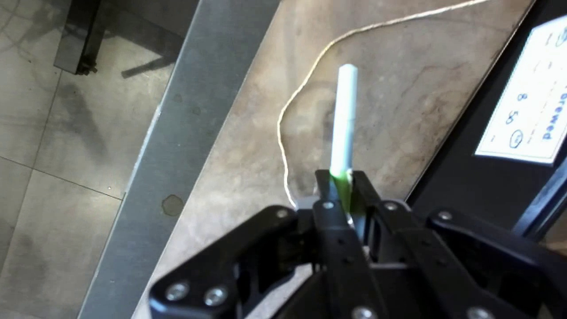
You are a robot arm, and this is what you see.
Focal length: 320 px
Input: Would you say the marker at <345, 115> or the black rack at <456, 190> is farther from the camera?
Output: black rack
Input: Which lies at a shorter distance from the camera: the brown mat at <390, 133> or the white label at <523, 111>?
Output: white label
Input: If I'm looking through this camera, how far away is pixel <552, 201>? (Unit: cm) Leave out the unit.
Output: 16.7
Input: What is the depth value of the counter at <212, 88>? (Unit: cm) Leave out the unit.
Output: 23.5
